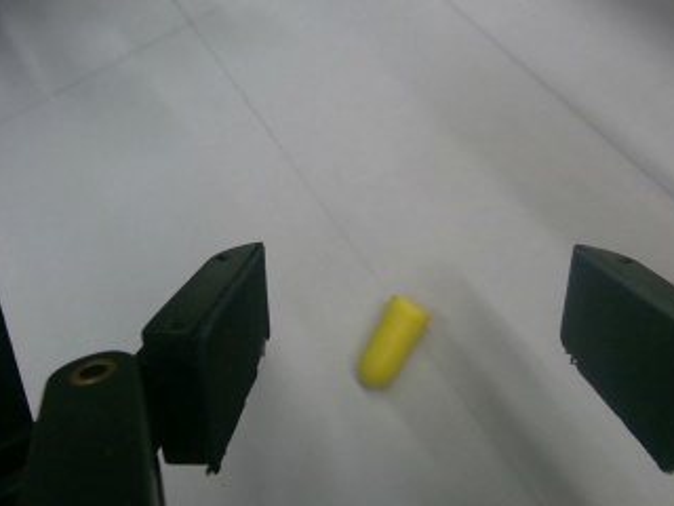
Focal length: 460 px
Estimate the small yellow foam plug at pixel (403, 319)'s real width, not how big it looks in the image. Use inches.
0.4 in

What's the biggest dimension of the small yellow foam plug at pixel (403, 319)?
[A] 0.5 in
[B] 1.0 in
[B]

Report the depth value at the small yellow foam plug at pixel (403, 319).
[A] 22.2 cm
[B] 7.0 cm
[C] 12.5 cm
[C]

